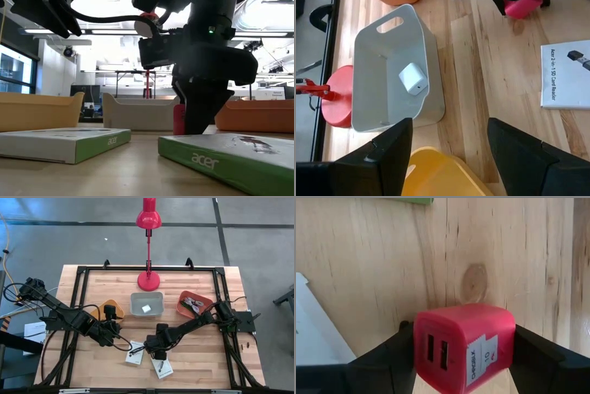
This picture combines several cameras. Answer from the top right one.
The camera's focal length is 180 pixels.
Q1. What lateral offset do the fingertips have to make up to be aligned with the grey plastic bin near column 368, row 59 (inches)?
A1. left: 5.8

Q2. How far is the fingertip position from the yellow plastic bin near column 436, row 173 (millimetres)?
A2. 203

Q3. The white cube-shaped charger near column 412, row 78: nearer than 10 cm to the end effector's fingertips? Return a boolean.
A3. False

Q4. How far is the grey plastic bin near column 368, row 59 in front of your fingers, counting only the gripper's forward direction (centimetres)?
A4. 26.9

